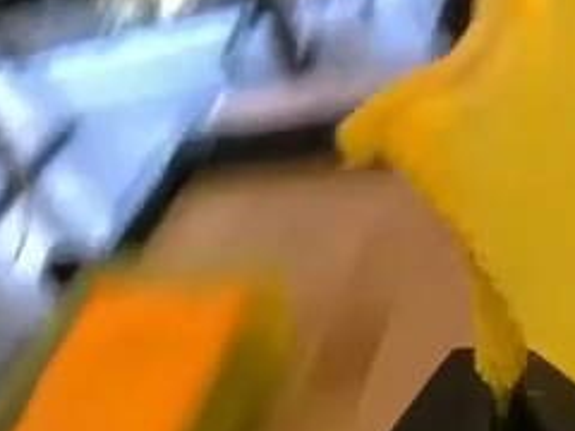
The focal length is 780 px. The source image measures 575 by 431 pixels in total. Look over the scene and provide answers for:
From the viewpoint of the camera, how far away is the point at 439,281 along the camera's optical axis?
605 mm

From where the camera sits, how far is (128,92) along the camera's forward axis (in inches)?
144.28

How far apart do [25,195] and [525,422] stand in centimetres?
328.0

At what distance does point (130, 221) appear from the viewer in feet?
2.752

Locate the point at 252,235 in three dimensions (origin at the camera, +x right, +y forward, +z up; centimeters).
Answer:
(-3.0, 75.8, -2.0)

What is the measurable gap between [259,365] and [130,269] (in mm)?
138

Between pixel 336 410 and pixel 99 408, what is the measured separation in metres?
0.156

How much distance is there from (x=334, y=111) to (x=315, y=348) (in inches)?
13.06

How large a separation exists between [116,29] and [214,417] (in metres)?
3.717

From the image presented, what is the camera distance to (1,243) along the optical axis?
9.682 ft

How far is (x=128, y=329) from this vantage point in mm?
578

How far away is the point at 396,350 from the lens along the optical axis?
0.563 m

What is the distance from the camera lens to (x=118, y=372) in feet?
1.792

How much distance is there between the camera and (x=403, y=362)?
549 millimetres

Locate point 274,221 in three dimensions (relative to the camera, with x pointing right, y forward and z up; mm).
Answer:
(-10, 763, -7)

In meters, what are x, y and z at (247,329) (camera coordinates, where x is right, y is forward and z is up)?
(-0.027, 0.569, -0.083)

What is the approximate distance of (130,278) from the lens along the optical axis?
627mm

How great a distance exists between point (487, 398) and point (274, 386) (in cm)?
51.1
